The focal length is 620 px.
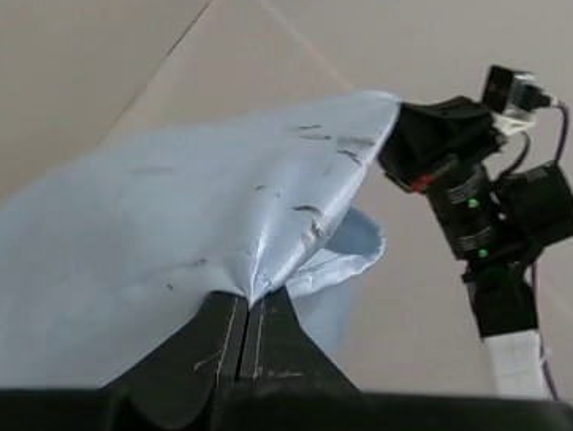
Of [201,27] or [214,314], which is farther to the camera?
[201,27]

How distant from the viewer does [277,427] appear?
0.03 m

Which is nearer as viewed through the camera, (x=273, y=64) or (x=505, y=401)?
(x=505, y=401)

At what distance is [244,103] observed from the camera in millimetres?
966

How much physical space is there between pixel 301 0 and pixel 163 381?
0.88 metres

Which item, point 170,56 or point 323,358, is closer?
point 323,358

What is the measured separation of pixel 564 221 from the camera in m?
0.55

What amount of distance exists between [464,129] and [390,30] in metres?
0.38

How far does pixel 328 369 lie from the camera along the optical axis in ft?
0.29

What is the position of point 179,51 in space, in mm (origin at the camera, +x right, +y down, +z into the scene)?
(-168, -257, 974)

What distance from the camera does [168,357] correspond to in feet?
0.30

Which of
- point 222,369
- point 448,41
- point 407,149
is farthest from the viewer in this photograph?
point 448,41

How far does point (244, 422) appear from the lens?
3.4 centimetres

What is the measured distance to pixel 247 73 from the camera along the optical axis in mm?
952

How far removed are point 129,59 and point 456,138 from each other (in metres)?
0.54

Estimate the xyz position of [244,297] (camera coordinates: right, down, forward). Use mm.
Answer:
(-8, 16, 124)

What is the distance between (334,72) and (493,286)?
17.38 inches

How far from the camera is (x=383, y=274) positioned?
3.221 feet

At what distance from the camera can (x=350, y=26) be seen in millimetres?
885

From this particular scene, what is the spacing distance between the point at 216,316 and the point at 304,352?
0.075 feet

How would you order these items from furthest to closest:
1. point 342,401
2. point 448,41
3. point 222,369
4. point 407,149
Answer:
point 448,41 → point 407,149 → point 222,369 → point 342,401

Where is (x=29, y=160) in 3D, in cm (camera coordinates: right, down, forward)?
(-37.7, -8.0, 90.2)

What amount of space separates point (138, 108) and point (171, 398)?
99.2 cm
